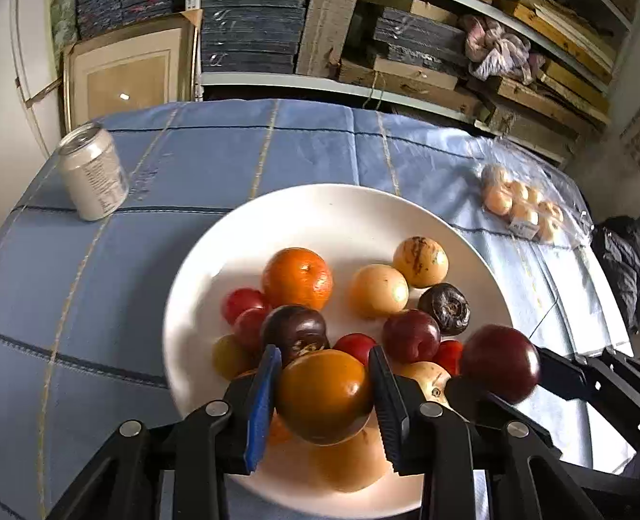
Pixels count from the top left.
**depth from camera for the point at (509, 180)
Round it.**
34 centimetres

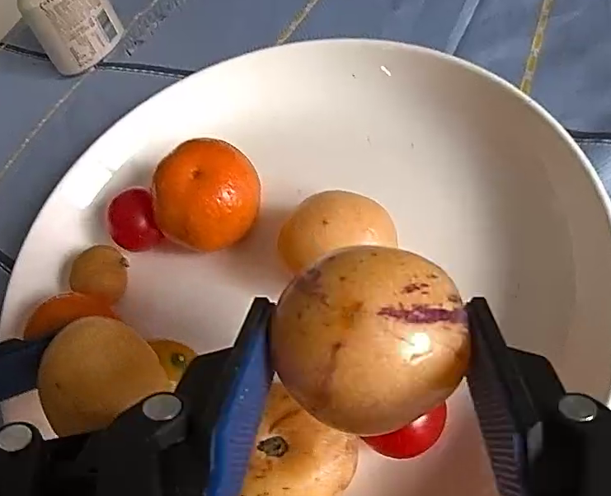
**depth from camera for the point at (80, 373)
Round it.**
13 centimetres

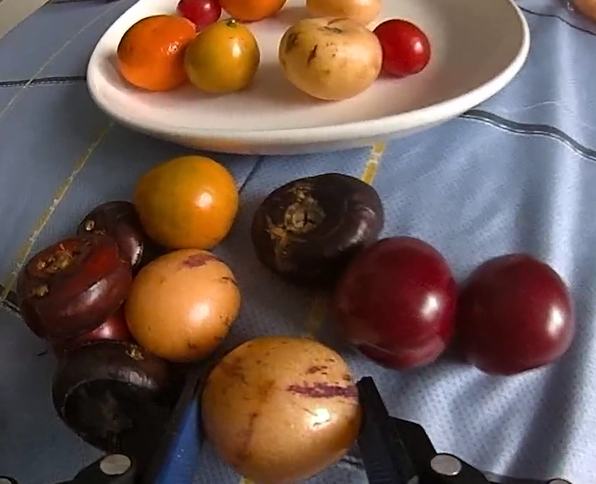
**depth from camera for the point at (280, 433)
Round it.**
9 centimetres

